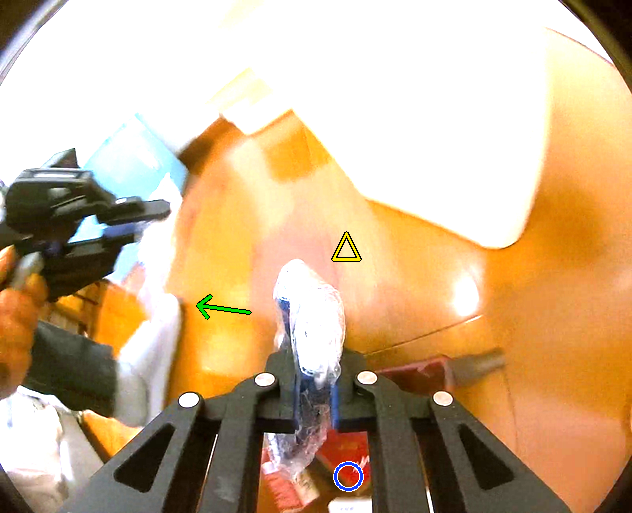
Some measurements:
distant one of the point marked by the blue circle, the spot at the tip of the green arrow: the spot at the tip of the green arrow
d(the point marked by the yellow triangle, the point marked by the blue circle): 0.234 metres
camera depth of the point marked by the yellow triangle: 0.273 metres
